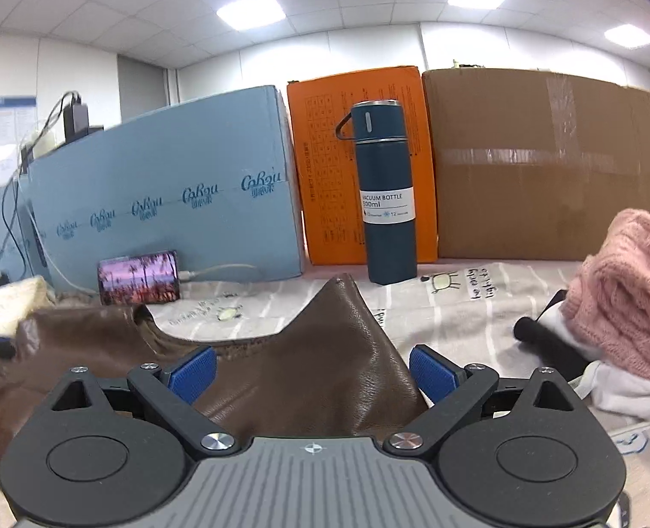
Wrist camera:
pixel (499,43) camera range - 2.831 meters.
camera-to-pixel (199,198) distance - 0.414 meters.
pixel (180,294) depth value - 0.419 meters.
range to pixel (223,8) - 2.260 meters.
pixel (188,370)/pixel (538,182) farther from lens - Pixel (538,182).
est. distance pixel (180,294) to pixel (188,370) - 0.358 meters.
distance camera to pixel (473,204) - 0.416 meters.
